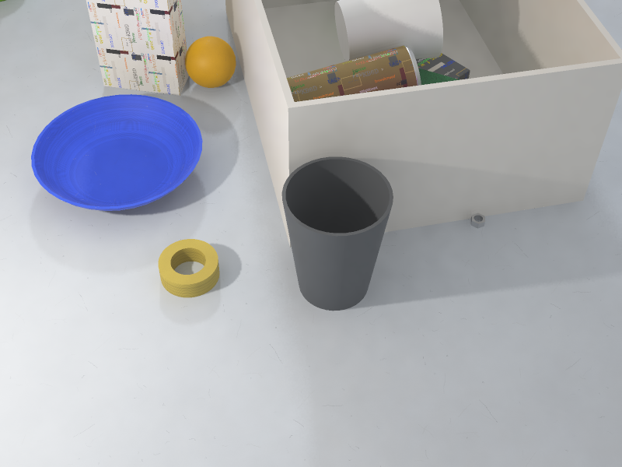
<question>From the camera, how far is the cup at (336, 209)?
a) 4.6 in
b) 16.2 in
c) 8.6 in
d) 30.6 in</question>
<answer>d</answer>
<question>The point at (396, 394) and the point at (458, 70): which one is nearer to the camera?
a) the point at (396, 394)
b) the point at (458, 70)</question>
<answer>a</answer>
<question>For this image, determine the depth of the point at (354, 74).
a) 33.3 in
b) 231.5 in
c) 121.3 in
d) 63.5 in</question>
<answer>a</answer>
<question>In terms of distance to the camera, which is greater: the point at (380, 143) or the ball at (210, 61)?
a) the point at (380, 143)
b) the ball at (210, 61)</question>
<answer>b</answer>
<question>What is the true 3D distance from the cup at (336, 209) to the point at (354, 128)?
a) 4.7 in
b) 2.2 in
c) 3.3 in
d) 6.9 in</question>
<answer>c</answer>
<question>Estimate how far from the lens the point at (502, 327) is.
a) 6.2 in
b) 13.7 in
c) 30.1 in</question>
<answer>c</answer>
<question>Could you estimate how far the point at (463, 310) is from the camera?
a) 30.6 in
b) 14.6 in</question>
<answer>a</answer>
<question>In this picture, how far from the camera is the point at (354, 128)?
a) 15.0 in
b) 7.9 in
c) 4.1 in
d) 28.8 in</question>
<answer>d</answer>
